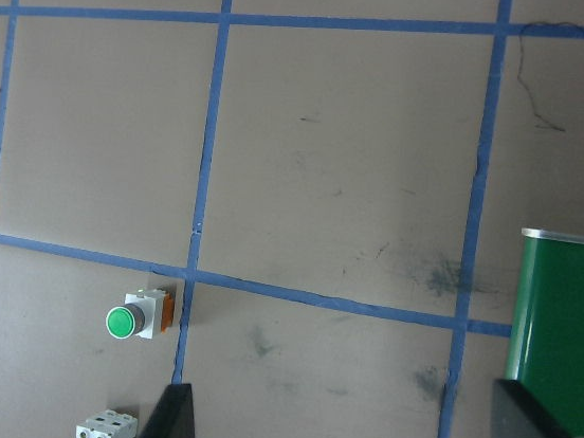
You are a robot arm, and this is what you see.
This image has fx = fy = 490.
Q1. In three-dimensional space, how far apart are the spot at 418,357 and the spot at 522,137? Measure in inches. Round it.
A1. 8 inches

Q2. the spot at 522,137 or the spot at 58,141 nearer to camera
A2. the spot at 522,137

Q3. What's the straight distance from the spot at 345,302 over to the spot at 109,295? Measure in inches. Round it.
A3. 9 inches

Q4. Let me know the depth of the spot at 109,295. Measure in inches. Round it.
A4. 19 inches

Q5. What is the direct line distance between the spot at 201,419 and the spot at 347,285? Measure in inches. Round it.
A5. 7 inches

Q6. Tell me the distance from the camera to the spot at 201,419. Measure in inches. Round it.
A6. 18 inches

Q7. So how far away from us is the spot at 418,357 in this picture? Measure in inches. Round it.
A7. 16 inches

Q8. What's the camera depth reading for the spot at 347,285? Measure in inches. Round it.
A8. 17 inches

